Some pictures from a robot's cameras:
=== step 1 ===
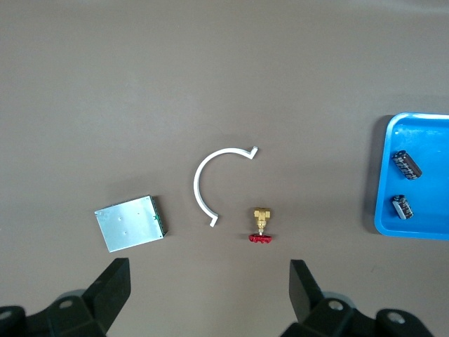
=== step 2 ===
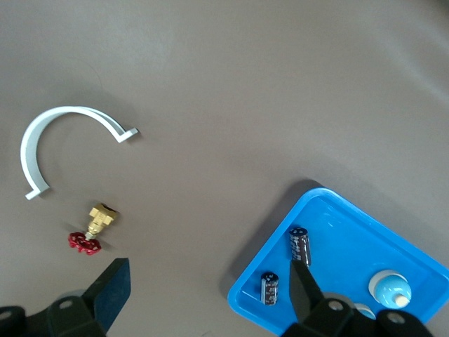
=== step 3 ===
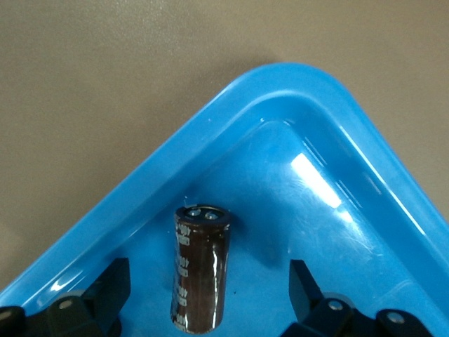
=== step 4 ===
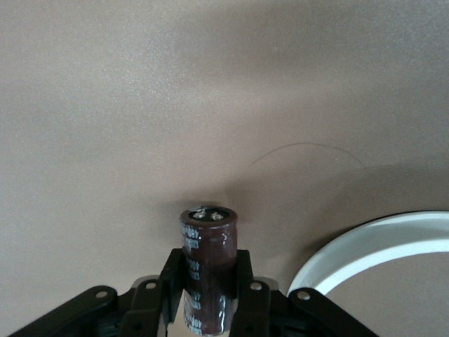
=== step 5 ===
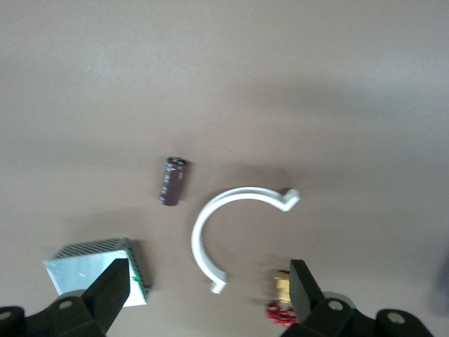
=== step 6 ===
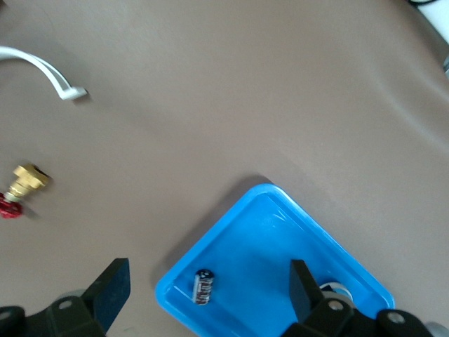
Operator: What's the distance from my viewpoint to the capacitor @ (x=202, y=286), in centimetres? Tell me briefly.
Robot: Somewhere near 41.9 centimetres.
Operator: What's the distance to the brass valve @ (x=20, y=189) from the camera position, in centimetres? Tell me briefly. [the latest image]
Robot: That's 37.8 centimetres.
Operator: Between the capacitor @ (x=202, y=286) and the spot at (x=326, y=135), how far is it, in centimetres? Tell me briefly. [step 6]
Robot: Around 30.0 centimetres, point to point.
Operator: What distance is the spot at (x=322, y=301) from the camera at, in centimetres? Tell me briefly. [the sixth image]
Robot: About 10.6 centimetres.
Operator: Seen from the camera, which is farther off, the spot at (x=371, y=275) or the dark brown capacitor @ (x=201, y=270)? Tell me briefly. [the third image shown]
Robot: The more distant is the spot at (x=371, y=275).
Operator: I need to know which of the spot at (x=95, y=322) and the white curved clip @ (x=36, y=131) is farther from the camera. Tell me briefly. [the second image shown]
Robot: The white curved clip @ (x=36, y=131), I'd say.
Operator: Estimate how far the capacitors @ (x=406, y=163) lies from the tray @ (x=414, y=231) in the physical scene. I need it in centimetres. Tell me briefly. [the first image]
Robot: Approximately 15.0 centimetres.
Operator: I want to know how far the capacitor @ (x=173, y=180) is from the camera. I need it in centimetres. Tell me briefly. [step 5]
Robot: It's roughly 36.3 centimetres from the lens.
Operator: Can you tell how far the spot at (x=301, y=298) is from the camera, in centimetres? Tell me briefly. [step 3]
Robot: Roughly 12.7 centimetres from the viewpoint.
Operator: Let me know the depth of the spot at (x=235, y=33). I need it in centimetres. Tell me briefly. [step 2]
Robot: The camera is 38.9 centimetres from the spot at (x=235, y=33).
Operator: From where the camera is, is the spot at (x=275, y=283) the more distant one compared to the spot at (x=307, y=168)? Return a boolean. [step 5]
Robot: True
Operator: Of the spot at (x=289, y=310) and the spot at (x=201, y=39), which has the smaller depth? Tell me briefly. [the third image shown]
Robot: The spot at (x=201, y=39) is nearer the lens.
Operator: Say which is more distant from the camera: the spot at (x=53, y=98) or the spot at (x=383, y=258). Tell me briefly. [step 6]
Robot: The spot at (x=383, y=258).
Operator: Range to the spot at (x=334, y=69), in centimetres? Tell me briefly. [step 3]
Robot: Maybe 14.1 centimetres.
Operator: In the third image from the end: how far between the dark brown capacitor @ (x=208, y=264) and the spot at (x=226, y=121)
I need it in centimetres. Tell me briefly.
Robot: They're about 7.3 centimetres apart.
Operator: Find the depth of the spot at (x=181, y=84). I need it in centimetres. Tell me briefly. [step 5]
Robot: It's 34.6 centimetres away.
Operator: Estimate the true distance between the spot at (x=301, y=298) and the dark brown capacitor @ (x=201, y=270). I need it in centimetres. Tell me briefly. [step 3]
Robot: Around 4.9 centimetres.
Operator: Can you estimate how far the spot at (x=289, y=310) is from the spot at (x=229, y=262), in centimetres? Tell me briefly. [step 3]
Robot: approx 5.0 centimetres
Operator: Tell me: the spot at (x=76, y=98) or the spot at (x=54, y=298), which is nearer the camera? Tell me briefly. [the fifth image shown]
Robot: The spot at (x=76, y=98) is closer to the camera.
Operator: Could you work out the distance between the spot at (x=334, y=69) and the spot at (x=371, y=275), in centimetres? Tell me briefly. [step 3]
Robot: Looks like 12.2 centimetres.
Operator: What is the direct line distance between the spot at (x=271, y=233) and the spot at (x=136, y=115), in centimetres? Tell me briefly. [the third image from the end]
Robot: Somewhere around 10.5 centimetres.
